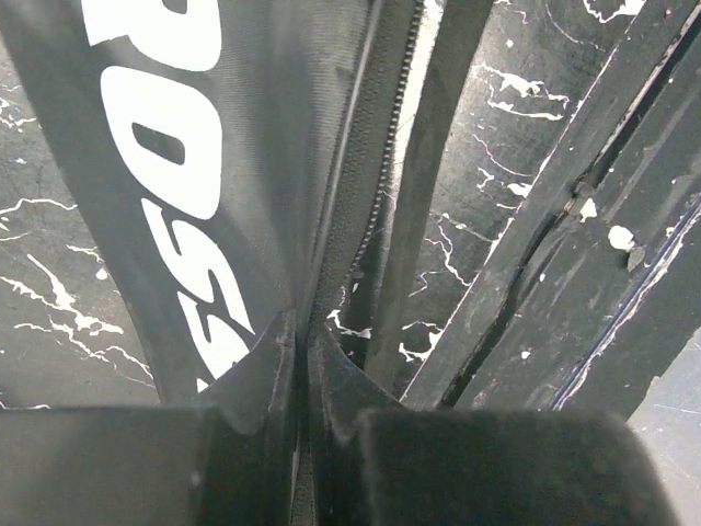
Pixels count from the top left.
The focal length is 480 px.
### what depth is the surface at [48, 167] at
Its depth is about 22.9cm.

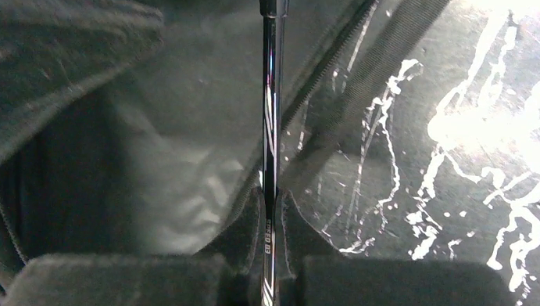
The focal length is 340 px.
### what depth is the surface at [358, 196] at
Its depth is about 20.6cm.

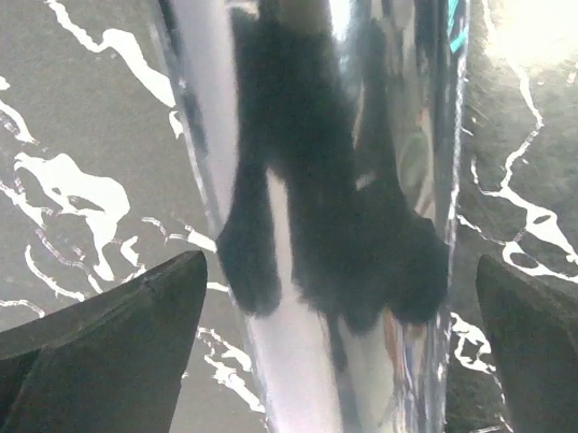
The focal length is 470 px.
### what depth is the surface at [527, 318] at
Its depth is about 10.3cm.

